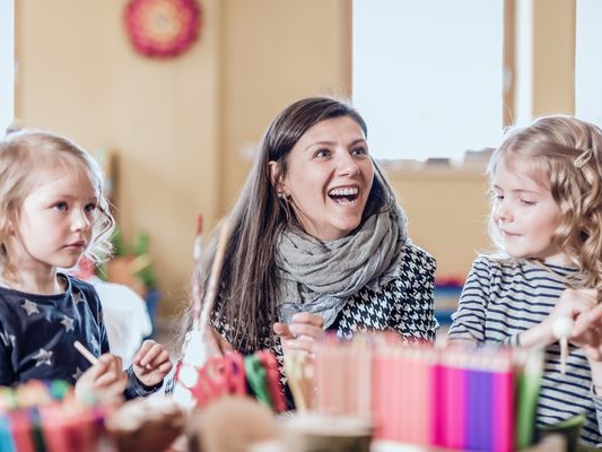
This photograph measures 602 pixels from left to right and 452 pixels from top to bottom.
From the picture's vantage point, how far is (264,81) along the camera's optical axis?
20.1 ft

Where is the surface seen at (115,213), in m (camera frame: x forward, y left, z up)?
(6.01, 1.24, 0.09)

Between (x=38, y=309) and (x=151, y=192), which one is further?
(x=151, y=192)

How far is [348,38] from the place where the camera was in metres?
6.15

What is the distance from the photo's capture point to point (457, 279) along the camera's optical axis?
230 inches

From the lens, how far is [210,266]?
6.24 feet

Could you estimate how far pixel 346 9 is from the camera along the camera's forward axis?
6141mm

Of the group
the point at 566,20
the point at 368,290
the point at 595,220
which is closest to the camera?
the point at 595,220

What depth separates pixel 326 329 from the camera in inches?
72.4

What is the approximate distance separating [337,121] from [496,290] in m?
0.52

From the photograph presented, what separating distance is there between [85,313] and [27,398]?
84 cm

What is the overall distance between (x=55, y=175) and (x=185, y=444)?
0.72 m

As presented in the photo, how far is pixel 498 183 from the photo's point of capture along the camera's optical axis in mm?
1526

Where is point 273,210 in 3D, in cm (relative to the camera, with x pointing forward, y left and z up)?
(192, 6, 3)

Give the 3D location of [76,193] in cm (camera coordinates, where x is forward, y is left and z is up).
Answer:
(154, 39, 6)

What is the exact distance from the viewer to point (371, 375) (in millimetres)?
804

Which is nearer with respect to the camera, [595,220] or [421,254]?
[595,220]

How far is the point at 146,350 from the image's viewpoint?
1389mm

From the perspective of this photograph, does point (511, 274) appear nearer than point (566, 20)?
Yes

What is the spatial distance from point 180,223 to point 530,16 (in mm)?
2690

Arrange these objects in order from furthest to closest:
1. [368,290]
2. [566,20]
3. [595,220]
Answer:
[566,20], [368,290], [595,220]

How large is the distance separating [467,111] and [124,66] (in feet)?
7.70

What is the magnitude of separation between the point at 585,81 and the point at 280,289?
4.72 meters
